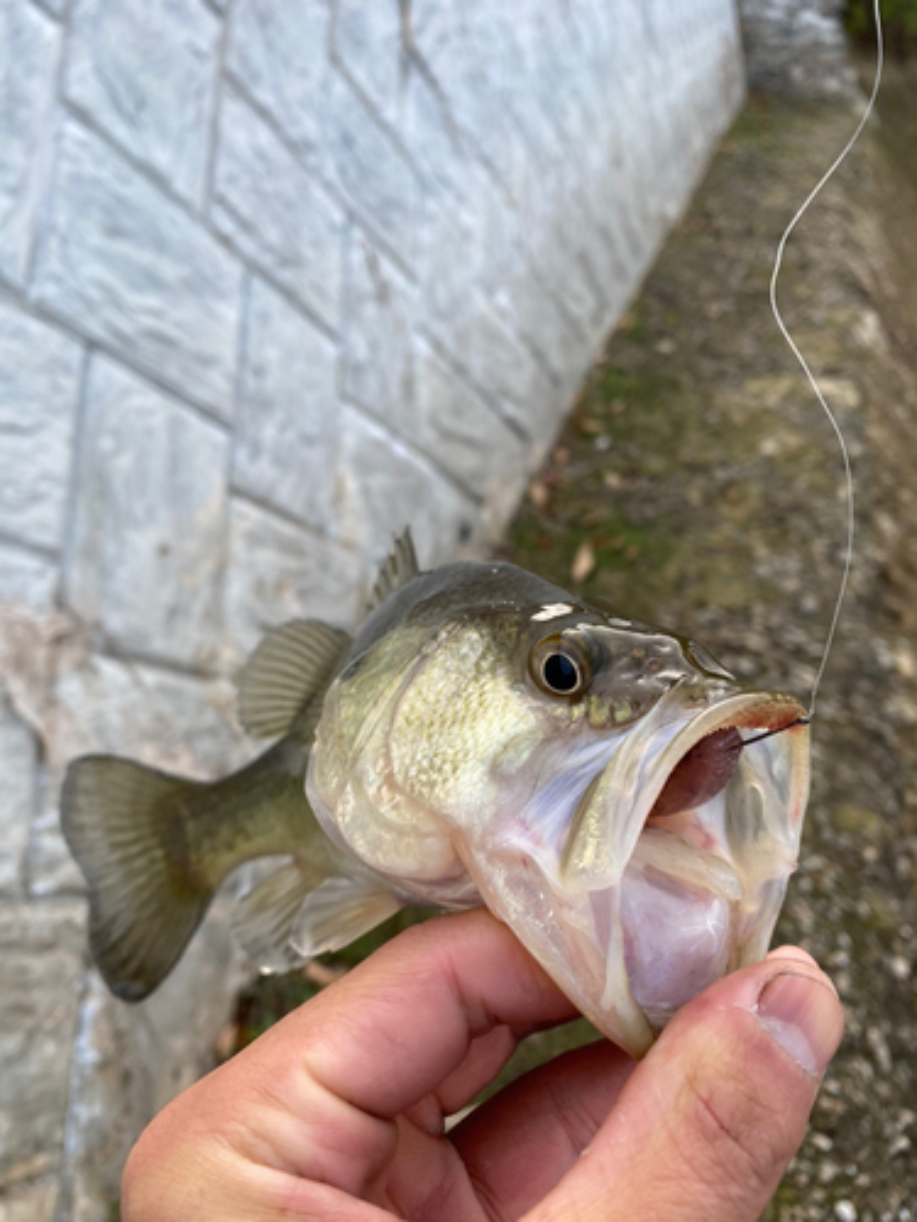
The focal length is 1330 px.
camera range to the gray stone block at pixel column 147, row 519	1.32 m
